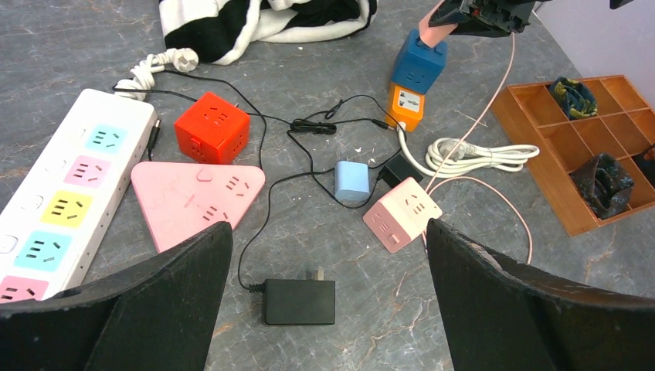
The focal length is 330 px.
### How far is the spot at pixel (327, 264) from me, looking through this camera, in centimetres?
Roughly 39.0 centimetres.

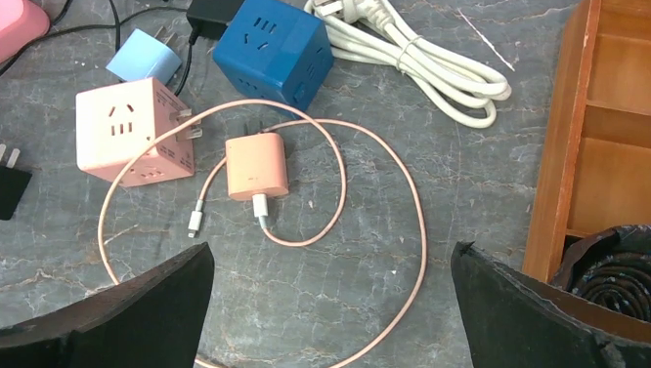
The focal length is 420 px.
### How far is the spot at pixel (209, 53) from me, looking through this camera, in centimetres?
Roughly 36.7 centimetres.

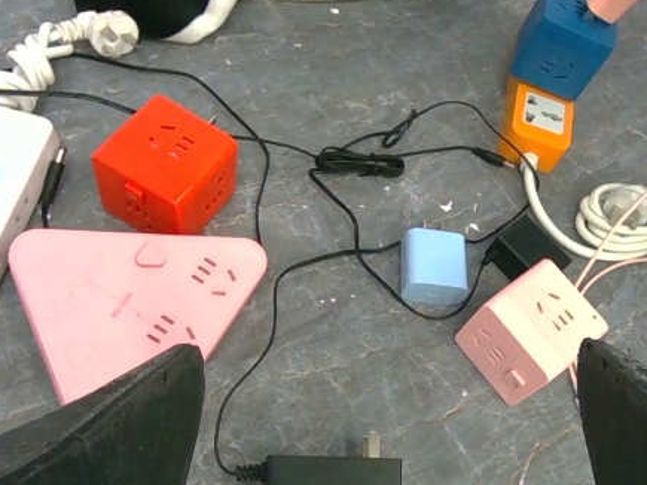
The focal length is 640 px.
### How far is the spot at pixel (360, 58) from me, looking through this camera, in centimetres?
Roughly 53.0 centimetres.

